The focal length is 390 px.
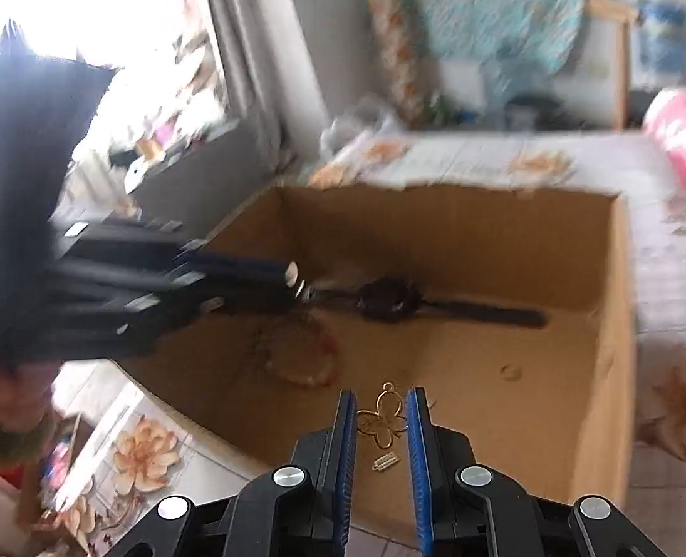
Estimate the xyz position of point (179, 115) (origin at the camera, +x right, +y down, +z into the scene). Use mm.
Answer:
(-859, -847, 1740)

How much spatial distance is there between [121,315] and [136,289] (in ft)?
0.055

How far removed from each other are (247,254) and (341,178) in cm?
30.5

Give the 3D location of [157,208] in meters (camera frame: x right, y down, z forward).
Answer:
(-0.780, -0.301, 1.466)

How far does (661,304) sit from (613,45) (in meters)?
1.828

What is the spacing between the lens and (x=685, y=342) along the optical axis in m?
0.200

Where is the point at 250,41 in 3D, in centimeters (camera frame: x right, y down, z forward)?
(-47.0, -113.9, 156.3)

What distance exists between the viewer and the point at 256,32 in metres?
1.558

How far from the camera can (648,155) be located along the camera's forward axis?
408mm

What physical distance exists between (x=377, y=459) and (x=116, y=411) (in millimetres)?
292

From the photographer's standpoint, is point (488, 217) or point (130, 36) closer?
point (488, 217)

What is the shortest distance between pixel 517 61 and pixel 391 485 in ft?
6.321

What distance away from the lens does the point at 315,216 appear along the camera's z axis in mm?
355

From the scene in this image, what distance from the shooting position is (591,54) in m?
1.347

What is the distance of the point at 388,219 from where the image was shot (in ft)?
1.033

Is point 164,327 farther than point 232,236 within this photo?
No

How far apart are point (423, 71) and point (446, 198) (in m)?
1.995

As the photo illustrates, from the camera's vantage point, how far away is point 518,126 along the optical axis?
147.4cm

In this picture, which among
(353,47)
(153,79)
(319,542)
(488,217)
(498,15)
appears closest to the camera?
(319,542)

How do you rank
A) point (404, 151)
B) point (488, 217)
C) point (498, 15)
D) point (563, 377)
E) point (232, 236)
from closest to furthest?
point (563, 377)
point (488, 217)
point (232, 236)
point (404, 151)
point (498, 15)

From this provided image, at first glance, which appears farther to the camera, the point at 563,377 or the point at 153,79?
the point at 153,79

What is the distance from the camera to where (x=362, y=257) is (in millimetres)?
358

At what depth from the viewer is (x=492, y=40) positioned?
1586 mm
